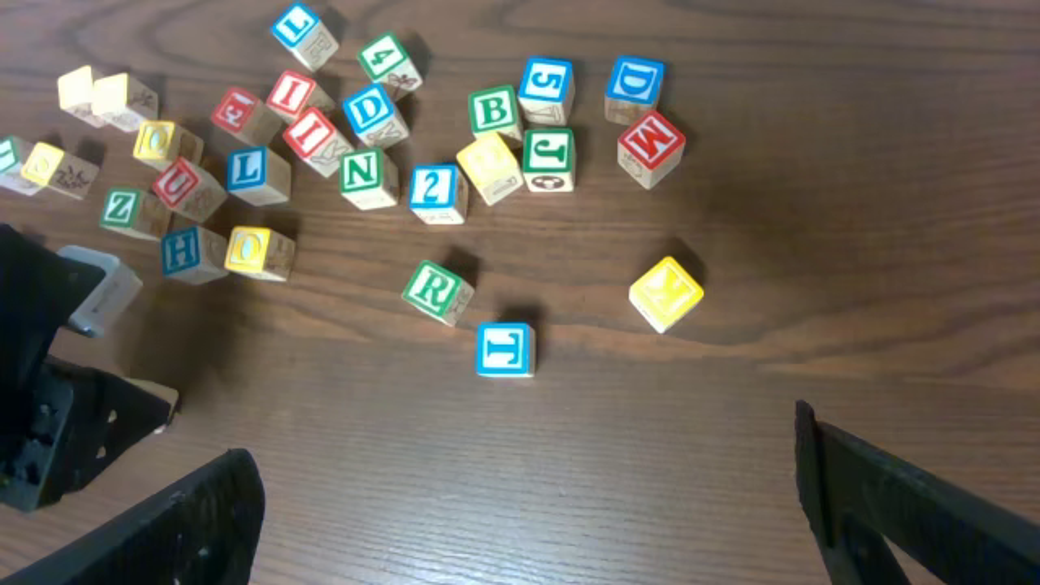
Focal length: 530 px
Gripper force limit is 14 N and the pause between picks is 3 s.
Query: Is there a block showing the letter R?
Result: Yes, there is.
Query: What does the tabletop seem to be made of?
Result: It seems to be made of dark wood.
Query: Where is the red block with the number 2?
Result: The block with the 2 is blue, not red; it's just right of the green N block.
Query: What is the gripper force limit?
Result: The gripper force limit is 14 N.
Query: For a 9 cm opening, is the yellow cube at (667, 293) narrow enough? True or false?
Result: True
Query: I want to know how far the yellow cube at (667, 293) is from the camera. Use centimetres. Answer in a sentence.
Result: The depth is 29.7 cm.
